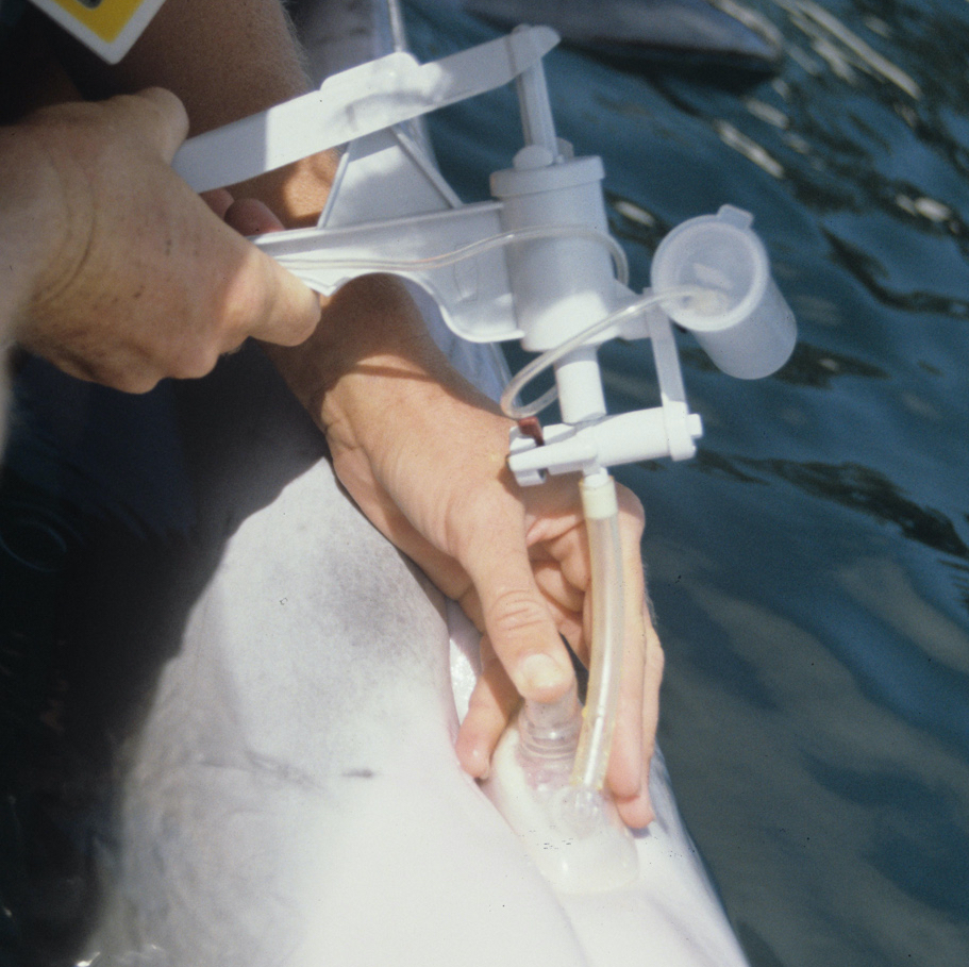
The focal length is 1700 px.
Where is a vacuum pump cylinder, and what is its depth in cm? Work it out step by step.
Position in the image: (555, 261)
Endpoints: (545, 152), (562, 342)
Size in pixels = sqrt((562 - 545)**2 + (342 - 152)**2) = 191 px
Physical size ~ 7.1 cm
Depth = focal length * physical size / size in pixels = 1700 * 7.1 / 191 = 63.2 cm
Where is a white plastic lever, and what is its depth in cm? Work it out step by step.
Position in the image: (355, 106)
Endpoints: (177, 170), (556, 36)
Size in pixels = sqrt((556 - 177)**2 + (170 - 36)**2) = 402 px
Physical size ~ 15.1 cm
Depth = focal length * physical size / size in pixels = 1700 * 15.1 / 402 = 63.9 cm
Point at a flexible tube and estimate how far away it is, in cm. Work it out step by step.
Position in the image: (603, 630)
Endpoints: (597, 789), (603, 470)
Size in pixels = sqrt((603 - 597)**2 + (789 - 470)**2) = 319 px
Physical size ~ 12.4 cm
Depth = focal length * physical size / size in pixels = 1700 * 12.4 / 319 = 66.1 cm
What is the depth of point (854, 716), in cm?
84.7
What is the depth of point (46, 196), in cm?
55.9
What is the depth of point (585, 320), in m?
0.638
